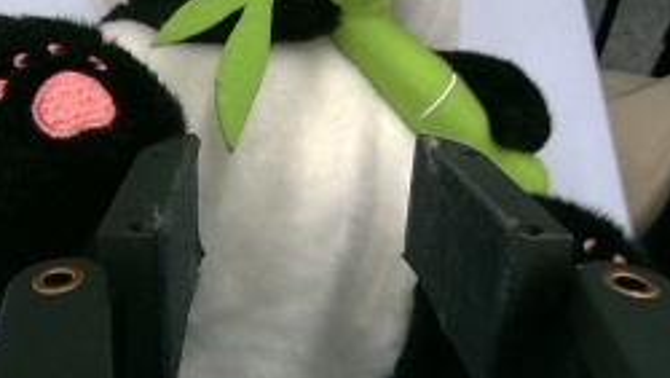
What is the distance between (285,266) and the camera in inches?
5.07

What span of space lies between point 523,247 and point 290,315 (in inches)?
2.67

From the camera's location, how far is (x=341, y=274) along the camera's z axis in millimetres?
130

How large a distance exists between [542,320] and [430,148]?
33 millimetres

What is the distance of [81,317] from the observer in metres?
0.059

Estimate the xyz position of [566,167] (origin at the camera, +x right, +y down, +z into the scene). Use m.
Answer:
(0.096, -0.010, 0.261)

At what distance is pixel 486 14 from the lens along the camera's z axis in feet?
0.967

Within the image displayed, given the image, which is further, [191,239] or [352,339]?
[352,339]

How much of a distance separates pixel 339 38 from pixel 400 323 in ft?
0.231

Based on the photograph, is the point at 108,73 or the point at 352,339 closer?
the point at 108,73

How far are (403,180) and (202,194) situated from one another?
0.044 m

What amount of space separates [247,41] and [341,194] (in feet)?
0.135

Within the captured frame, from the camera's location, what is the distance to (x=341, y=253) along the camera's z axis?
128 mm

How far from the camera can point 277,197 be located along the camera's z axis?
0.129 m

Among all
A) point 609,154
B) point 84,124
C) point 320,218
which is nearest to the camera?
point 84,124

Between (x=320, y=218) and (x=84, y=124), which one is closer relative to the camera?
(x=84, y=124)

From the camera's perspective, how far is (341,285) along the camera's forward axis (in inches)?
5.16

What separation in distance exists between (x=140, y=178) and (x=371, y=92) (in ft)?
0.253

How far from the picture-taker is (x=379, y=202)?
12.2cm

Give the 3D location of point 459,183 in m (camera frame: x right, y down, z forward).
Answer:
(0.018, -0.001, 0.089)

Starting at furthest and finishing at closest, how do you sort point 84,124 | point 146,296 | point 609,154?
1. point 609,154
2. point 84,124
3. point 146,296

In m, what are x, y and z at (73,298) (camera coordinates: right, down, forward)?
(-0.029, 0.012, 0.062)

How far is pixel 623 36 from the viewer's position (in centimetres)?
118.6
